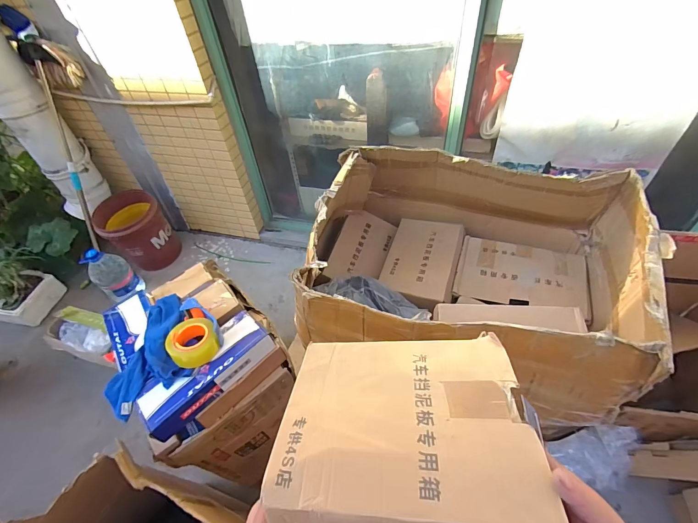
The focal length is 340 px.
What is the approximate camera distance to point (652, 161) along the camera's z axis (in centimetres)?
120.7

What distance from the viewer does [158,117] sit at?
146.8 centimetres

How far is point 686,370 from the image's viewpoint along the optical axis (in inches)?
41.56

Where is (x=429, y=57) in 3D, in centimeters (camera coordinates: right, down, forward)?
(27.4, -69.0, 113.8)

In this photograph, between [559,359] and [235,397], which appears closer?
[559,359]

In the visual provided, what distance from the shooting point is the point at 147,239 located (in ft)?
5.42

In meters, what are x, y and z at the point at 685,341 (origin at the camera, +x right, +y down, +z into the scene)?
(1.048, 0.251, 1.047)

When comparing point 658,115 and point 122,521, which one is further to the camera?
point 658,115

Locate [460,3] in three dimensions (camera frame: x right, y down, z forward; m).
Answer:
(0.340, -0.788, 1.027)

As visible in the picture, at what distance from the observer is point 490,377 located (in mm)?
365

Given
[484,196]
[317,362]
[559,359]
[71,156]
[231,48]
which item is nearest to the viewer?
[317,362]

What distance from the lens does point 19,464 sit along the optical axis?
3.941 feet

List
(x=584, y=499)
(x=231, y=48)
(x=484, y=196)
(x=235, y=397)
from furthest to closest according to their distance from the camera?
(x=231, y=48), (x=484, y=196), (x=235, y=397), (x=584, y=499)

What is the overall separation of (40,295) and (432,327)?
1892 millimetres

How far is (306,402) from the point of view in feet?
1.21

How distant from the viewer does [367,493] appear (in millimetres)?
285

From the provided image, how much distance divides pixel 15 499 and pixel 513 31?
226.6 centimetres

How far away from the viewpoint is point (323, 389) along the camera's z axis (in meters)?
0.38

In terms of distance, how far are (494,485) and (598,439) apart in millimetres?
978

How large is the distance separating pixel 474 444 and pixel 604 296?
0.75 meters

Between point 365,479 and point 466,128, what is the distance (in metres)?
1.31

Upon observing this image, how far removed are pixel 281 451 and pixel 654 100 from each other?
1451 mm
